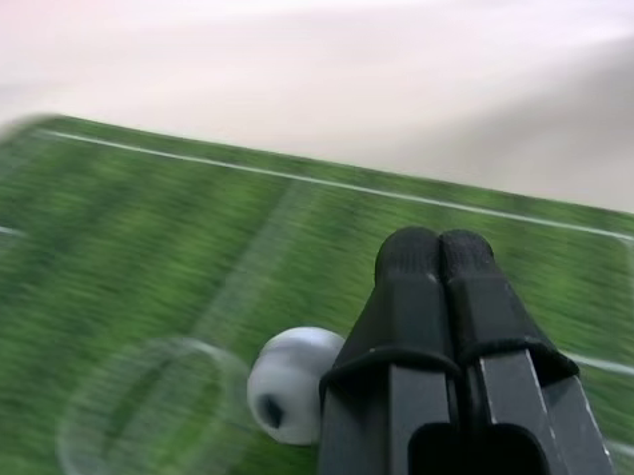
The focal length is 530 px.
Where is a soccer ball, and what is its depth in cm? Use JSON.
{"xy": [292, 383], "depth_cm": 10.0}
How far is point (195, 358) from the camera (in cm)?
13.2
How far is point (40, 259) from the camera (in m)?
0.162
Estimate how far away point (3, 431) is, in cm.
11.9
